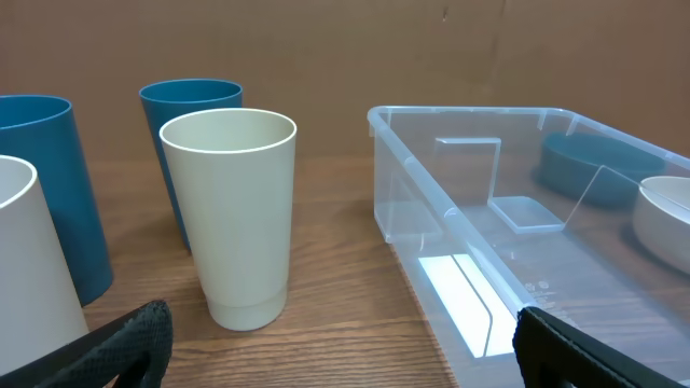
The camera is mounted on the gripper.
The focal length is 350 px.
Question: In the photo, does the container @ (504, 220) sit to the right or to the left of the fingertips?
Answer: right

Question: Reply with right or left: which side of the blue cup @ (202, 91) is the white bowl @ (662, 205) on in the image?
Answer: right

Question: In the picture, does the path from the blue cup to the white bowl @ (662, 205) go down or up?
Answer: down

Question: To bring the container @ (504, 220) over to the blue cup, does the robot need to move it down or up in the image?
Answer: up

